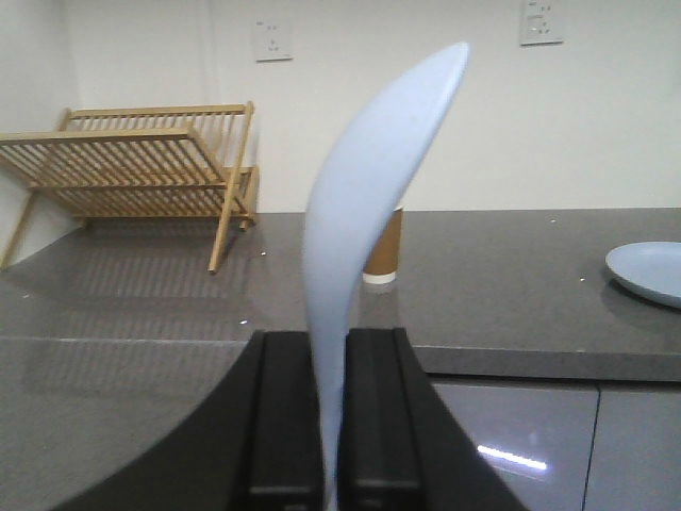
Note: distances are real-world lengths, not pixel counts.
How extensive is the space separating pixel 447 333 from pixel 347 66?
0.690 m

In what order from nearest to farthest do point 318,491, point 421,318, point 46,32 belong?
point 318,491 → point 421,318 → point 46,32

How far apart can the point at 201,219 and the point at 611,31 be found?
0.966 m

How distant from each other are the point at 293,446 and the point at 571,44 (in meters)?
1.203

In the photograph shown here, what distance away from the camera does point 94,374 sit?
69.5 centimetres

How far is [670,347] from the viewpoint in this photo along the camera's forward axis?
658mm

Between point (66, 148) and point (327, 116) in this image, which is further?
point (327, 116)

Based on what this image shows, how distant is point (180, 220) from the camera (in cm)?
126.3

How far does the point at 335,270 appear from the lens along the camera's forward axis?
9.1 centimetres

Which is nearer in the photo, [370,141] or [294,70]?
[370,141]

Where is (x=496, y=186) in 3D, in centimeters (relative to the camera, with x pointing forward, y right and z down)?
(120.4, 38.8, -10.7)

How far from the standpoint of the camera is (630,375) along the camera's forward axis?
65.7 centimetres

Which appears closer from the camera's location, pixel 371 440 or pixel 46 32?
pixel 371 440

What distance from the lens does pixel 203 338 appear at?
0.767m

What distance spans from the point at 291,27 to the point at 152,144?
1.484 ft

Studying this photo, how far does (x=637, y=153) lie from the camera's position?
1.138 metres

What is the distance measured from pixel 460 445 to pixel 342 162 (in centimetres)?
5.0

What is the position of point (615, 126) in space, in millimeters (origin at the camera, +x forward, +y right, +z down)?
(1127, 616, -229)

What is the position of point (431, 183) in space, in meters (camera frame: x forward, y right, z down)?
(1.222, 0.244, -0.116)

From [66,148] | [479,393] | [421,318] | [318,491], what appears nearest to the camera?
[318,491]

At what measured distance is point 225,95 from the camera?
1.227 metres

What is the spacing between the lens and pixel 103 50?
4.049 ft

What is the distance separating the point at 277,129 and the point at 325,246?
1.175 meters
